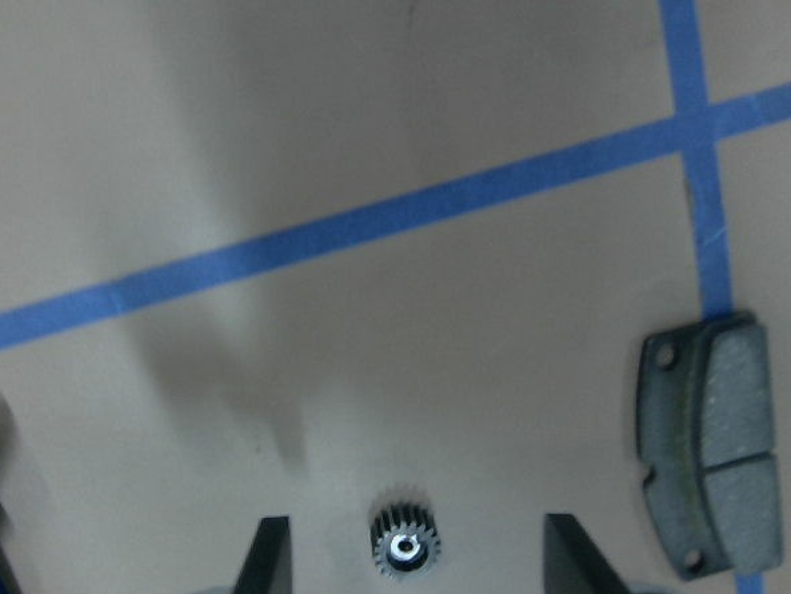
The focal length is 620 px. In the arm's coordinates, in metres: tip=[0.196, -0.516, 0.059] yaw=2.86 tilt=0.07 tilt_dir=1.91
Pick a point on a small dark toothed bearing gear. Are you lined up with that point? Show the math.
Small dark toothed bearing gear: at (404, 534)
Going straight down, the gripper lands at: (398, 464)
Offset right in the picture ≈ 0.002 m
Offset up in the picture ≈ -0.023 m
Picture right, in the arm's axes = (cos(yaw), sin(yaw)) = (cos(2.86), sin(2.86)) = (-0.961, 0.278)
Picture up, in the arm's axes = (-sin(yaw), cos(yaw)) = (-0.278, -0.961)
Move = offset right · picture right + offset up · picture up = 0.002 · (-0.961, 0.278) + (-0.023) · (-0.278, -0.961) = (0.004, 0.023) m
Target = tip + move = (0.196, -0.516) + (0.004, 0.023) = (0.200, -0.493) m
Distance to move = √(0.004² + 0.023²) = 0.023 m
Lined up (within 0.02 m)? 0.023 ≥ 0.02, so no
